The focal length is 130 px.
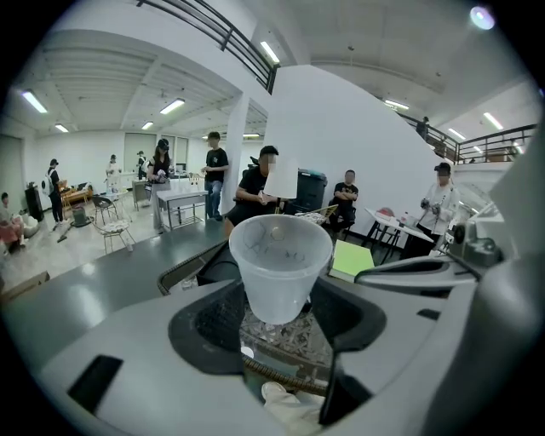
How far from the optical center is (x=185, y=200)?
1.665 metres

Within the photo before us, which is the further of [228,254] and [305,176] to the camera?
[305,176]

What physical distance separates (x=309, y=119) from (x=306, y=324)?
10.031 feet

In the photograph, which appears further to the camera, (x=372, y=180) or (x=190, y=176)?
(x=190, y=176)

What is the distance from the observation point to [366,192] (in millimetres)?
2150

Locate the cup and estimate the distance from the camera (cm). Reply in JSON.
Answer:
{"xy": [278, 264], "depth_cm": 10.6}

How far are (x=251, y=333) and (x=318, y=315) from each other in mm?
239

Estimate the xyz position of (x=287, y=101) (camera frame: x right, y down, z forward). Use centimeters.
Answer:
(29.2, -255.7, 225.8)

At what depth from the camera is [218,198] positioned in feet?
6.911

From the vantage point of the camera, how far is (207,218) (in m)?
2.192

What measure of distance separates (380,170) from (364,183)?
1.298ft

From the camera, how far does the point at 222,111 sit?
2694 mm

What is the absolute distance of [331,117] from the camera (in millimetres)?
2031

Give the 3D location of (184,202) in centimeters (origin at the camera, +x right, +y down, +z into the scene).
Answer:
(-131.6, -22.8, 166.1)

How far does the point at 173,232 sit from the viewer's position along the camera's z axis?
1582 millimetres

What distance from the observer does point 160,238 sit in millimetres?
1397

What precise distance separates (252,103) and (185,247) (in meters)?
2.925
